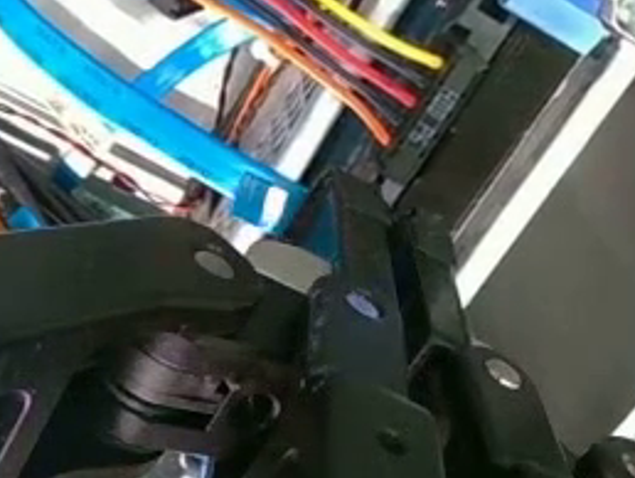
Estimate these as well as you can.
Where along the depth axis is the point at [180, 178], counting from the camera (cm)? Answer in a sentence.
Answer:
The point at [180, 178] appears at a camera distance of 26.8 centimetres.
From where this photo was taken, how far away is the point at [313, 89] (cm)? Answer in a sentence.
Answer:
The camera depth at the point at [313, 89] is 18.9 centimetres.
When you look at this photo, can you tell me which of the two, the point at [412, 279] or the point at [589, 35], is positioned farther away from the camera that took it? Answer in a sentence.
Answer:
Between the point at [412, 279] and the point at [589, 35], the greater distance from the camera belongs to the point at [589, 35].
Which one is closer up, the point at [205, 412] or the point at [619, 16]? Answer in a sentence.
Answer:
Of the two, the point at [205, 412] and the point at [619, 16], the one nearest the camera is the point at [205, 412].
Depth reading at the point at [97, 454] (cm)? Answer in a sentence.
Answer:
The point at [97, 454] is at a depth of 10.7 centimetres.
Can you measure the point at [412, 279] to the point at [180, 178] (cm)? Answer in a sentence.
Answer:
As the crow flies, the point at [412, 279] to the point at [180, 178] is 14.1 centimetres.
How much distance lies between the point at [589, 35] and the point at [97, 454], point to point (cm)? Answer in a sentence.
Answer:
The point at [97, 454] lies at a distance from the point at [589, 35] of about 10.3 centimetres.
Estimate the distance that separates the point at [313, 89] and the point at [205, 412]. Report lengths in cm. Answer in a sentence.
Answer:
Measured point to point, the point at [313, 89] and the point at [205, 412] are 9.2 centimetres apart.
